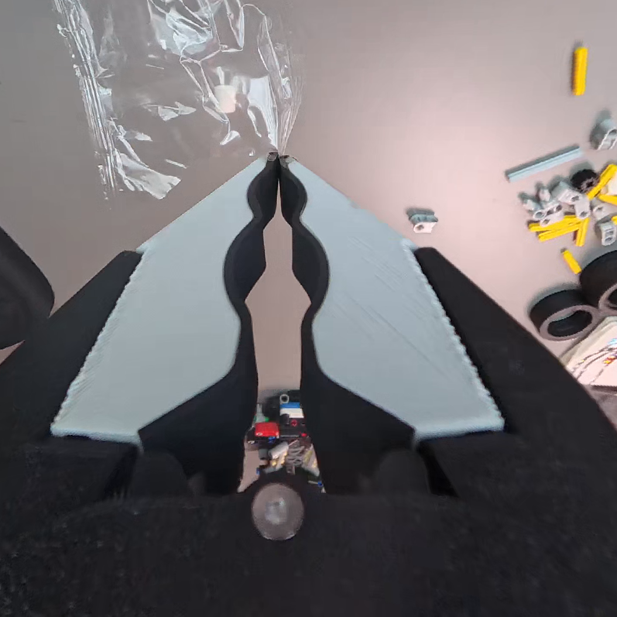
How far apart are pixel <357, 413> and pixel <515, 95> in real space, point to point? 8.3 in
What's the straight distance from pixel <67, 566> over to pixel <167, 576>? 0.4 in
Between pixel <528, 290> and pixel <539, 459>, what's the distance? 12.0 in
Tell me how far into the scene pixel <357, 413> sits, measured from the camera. 2.9 in
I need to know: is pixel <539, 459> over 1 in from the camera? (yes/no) yes
